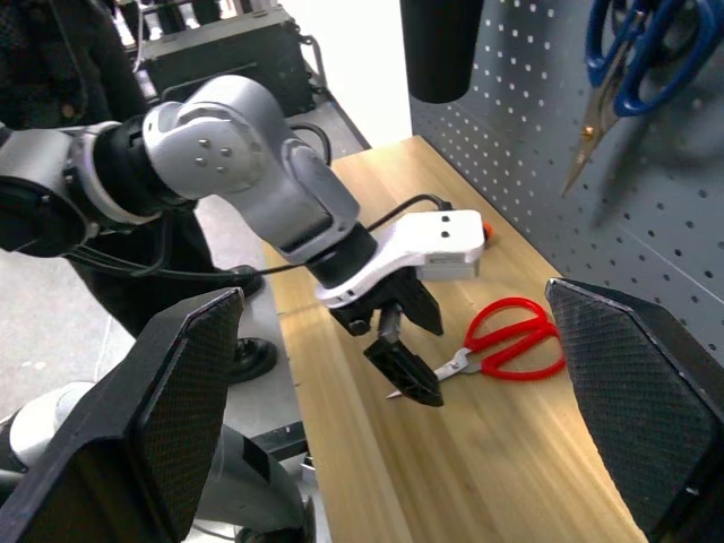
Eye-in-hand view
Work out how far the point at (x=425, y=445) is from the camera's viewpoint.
That's 0.357 meters.
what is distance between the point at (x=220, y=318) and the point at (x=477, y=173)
0.527 meters
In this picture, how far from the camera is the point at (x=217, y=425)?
Depth: 0.085 meters.
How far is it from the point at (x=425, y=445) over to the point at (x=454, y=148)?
They're about 0.409 meters apart.
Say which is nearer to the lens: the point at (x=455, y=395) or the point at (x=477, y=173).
The point at (x=455, y=395) sits closer.
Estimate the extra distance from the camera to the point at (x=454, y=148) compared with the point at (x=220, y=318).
Depth difference is 0.524 meters.
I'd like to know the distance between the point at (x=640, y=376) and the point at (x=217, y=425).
It comes to 0.075 meters.
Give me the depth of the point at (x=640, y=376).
Estimated at 0.071 meters.
